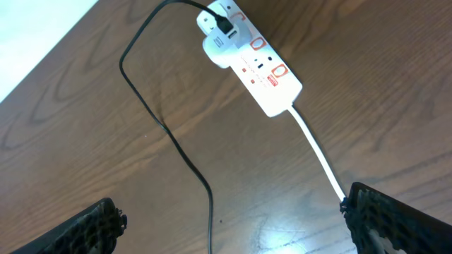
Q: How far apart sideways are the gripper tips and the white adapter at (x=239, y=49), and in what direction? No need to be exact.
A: 2 cm to the right
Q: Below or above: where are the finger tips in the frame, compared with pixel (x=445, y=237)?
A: above
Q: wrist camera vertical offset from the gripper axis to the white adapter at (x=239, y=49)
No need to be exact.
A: 3 cm up
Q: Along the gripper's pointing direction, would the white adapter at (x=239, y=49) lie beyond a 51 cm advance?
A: no
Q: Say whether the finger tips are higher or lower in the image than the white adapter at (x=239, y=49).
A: lower
